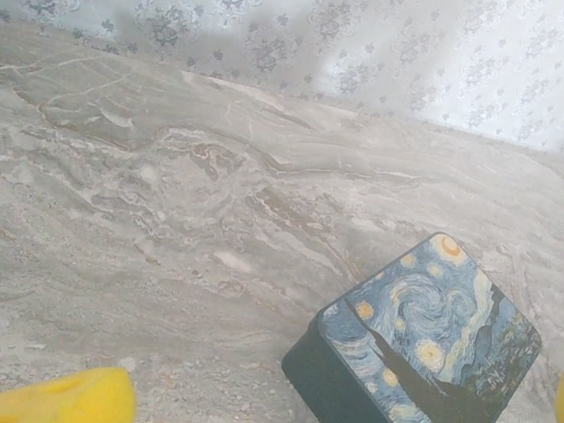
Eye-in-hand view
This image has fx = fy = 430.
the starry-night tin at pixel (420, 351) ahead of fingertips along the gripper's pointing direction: 158 mm
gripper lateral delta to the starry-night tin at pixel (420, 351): 57 mm to the right
